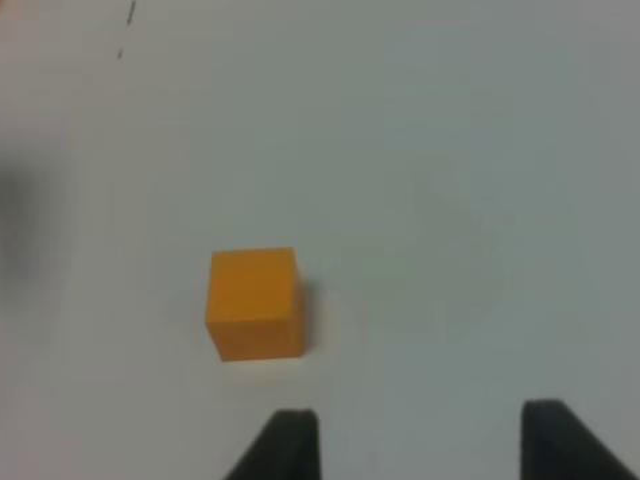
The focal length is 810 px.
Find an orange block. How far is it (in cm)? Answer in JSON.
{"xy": [253, 317], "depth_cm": 37.0}
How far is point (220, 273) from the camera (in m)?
0.385
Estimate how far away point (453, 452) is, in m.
0.366
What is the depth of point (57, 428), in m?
0.384
